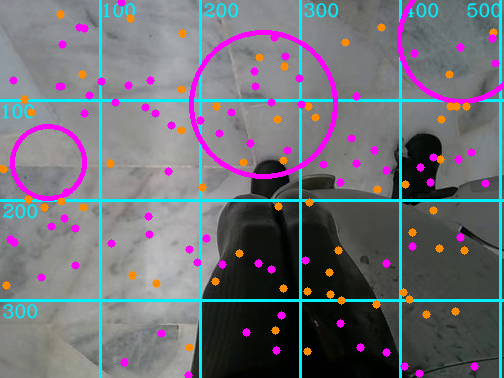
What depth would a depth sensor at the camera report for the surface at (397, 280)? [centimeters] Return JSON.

{"result_cm": 10.2}

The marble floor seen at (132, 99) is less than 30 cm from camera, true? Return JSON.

{"result": false}

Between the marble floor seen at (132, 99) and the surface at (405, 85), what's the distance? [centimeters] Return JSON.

{"result_cm": 48.0}

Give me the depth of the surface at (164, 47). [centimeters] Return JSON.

{"result_cm": 56.0}

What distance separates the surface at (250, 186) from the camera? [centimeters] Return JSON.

{"result_cm": 61.4}

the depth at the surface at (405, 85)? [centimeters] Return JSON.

{"result_cm": 59.1}

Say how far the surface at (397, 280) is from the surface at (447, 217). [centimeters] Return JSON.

{"result_cm": 37.6}

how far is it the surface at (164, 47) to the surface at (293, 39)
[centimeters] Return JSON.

{"result_cm": 21.7}

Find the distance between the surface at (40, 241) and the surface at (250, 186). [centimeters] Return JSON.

{"result_cm": 41.0}

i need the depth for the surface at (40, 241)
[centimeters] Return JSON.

{"result_cm": 62.8}

